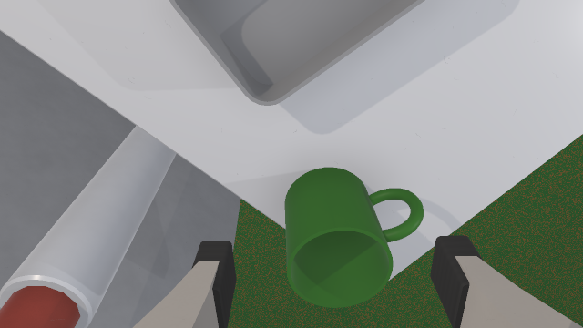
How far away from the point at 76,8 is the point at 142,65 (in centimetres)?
5.7

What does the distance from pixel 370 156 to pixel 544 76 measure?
0.152 m

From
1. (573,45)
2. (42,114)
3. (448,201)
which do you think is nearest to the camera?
(573,45)

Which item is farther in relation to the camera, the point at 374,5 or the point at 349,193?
the point at 349,193

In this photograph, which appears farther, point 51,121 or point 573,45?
point 51,121

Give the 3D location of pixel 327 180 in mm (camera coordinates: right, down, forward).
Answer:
(30, 14, 328)

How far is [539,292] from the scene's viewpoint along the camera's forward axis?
1.358 metres

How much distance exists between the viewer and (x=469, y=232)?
1.222 meters

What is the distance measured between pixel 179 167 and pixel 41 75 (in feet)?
1.120

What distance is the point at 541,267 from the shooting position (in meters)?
1.301

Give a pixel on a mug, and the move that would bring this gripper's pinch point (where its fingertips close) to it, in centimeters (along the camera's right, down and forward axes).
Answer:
(341, 254), offset (3.1, 5.0, 22.3)

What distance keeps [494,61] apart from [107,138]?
747 millimetres

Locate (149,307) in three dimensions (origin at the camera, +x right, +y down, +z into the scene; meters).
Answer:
(-0.219, 0.222, 0.602)

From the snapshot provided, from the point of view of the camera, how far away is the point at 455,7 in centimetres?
28.9

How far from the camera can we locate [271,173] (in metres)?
0.350

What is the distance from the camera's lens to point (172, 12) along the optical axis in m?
0.284

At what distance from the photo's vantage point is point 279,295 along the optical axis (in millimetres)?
1322

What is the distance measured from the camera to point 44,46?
0.958 ft
